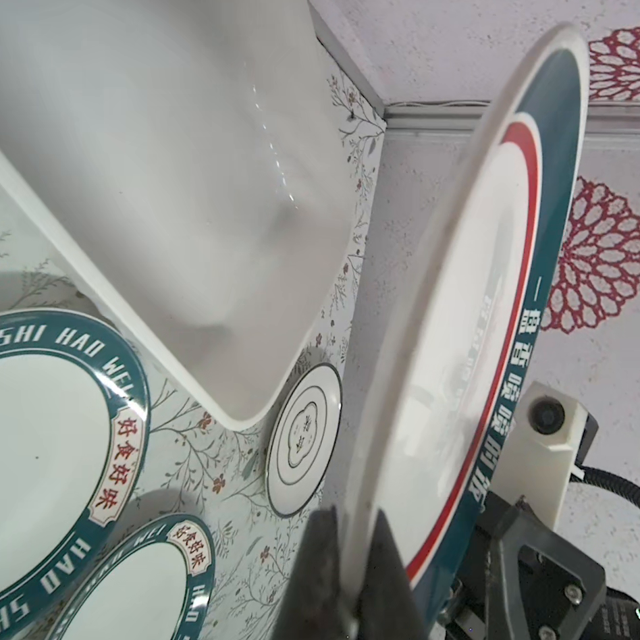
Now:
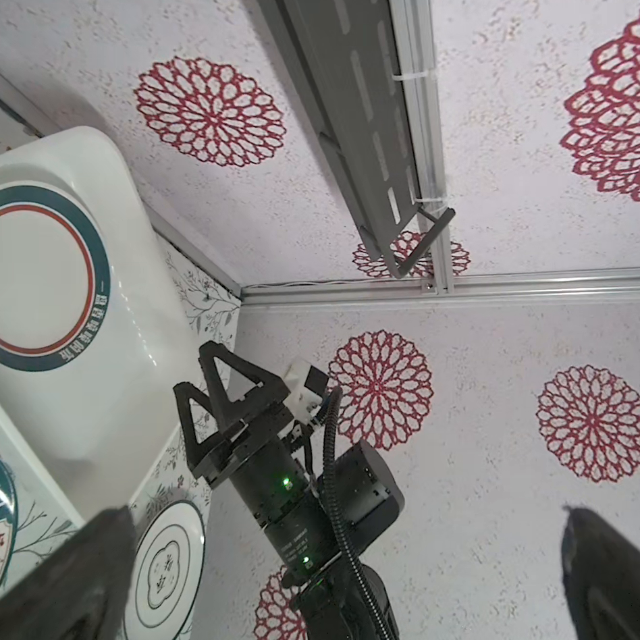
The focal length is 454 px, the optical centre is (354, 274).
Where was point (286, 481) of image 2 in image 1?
moved
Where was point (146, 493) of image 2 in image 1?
[290, 357]
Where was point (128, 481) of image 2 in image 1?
[276, 357]
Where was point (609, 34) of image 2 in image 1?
out of view
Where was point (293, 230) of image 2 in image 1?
[490, 14]
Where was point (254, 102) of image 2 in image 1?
out of view
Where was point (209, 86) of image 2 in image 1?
out of view
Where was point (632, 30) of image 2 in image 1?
out of view
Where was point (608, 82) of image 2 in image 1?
out of view
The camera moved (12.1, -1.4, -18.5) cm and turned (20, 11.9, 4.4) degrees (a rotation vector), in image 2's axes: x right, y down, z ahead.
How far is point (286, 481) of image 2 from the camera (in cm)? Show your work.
In image 1: it moved, so can't triangulate
Estimated depth ≈ 38.9 cm
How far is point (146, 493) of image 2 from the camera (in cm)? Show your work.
In image 1: (290, 357)
Lens distortion: small, but non-square pixels can throw off triangulation
Estimated depth ≈ 60.9 cm
